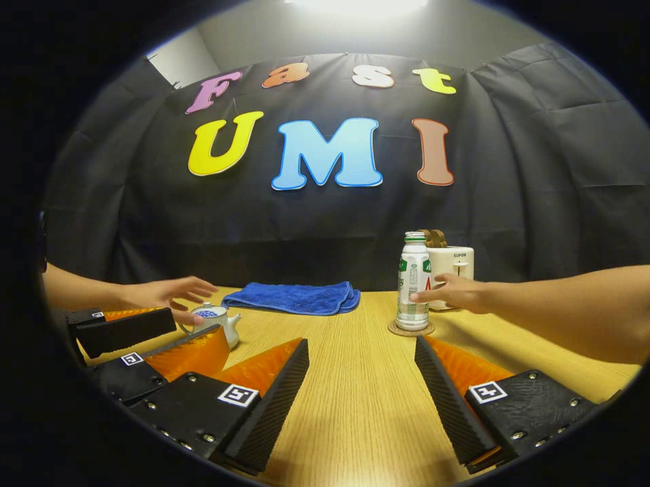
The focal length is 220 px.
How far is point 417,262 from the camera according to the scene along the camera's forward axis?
1.100 feet

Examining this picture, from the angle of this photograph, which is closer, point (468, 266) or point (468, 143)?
point (468, 266)

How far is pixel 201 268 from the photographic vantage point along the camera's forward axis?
0.71 meters

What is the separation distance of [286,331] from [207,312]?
15.8cm

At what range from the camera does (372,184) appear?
2.075ft

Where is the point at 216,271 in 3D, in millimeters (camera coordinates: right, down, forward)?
(-399, 110, 708)

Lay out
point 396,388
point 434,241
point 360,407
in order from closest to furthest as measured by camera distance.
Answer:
point 360,407 → point 396,388 → point 434,241

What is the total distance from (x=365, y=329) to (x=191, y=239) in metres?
0.69

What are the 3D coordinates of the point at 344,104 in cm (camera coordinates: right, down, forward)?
(4.8, -59.5, 65.4)

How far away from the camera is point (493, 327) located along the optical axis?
300 mm

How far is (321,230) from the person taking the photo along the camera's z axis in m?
0.65

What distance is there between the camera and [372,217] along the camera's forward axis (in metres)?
0.64

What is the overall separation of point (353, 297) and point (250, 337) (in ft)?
1.00

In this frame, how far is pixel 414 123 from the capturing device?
63.6cm

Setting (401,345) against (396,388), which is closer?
(396,388)

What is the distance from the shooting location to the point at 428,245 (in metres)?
0.50

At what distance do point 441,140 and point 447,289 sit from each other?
0.68m

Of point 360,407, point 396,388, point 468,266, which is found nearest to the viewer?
point 360,407

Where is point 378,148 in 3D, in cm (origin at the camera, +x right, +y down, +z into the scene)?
(16.7, -36.2, 63.8)

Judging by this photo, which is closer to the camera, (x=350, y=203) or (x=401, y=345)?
(x=401, y=345)

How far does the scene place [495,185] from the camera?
1.877 ft

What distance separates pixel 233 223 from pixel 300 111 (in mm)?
518

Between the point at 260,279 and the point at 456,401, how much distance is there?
0.70 metres
